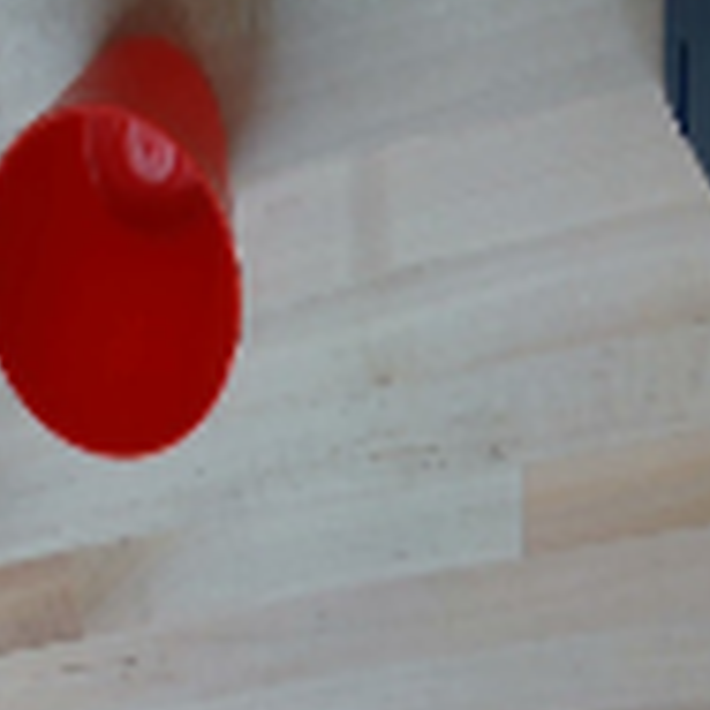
Q1. Where along the depth axis is pixel 434,275, counting from the camera?
A1. 35.2 cm or so.

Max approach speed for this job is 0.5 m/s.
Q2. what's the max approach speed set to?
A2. 0.5 m/s

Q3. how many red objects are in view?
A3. There is one red object in view.

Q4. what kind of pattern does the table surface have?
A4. It has a pale wood grain with plank-like strips in slightly different shades.

Q5. Depth reading at the red cup located at 109,268?
A5. It's about 31.7 cm away.

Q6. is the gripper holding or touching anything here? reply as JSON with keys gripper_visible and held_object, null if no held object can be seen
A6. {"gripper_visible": false, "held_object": null}

